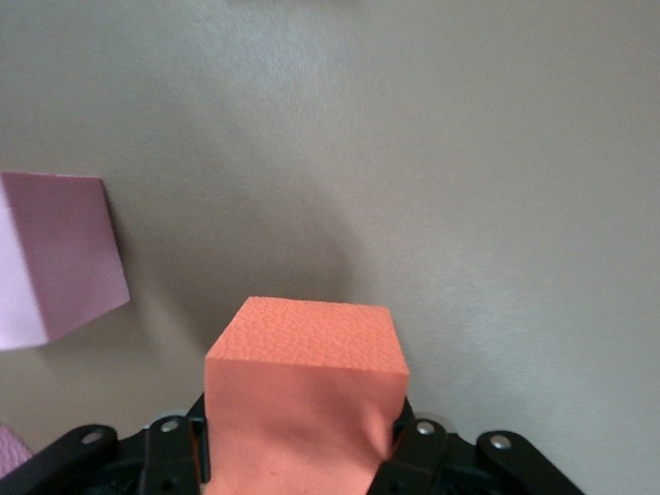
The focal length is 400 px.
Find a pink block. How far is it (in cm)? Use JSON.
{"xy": [60, 265], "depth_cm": 15.7}
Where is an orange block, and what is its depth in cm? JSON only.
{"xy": [305, 382], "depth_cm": 11.6}
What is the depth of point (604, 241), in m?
0.195
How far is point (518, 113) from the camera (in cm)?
18.6
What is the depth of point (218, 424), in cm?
11.8
